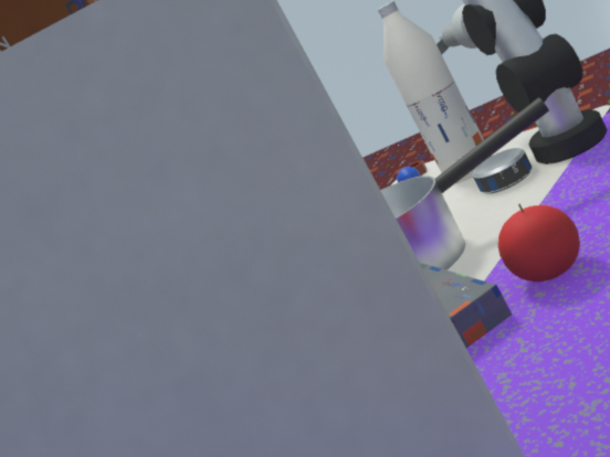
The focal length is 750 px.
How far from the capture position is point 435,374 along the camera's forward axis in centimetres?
48.1

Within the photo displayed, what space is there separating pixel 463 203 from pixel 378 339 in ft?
2.32

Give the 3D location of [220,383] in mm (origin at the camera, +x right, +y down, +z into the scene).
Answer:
(-50, 92, 444)

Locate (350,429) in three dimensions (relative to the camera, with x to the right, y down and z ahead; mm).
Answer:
(29, 126, 470)

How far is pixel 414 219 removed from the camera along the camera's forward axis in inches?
36.12

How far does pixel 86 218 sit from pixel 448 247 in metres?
0.61

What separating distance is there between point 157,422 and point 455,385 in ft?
0.62

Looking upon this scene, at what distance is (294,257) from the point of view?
44.7cm

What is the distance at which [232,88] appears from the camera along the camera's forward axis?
426 millimetres

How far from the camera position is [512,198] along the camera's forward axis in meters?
1.05

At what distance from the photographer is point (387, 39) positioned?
1.20 metres

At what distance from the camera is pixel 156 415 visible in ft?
1.43

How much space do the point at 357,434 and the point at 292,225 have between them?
0.14 m

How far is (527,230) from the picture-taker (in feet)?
2.44

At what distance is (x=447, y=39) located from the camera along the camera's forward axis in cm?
126.2

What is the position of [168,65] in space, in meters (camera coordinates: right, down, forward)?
(-0.075, -0.090, 0.416)
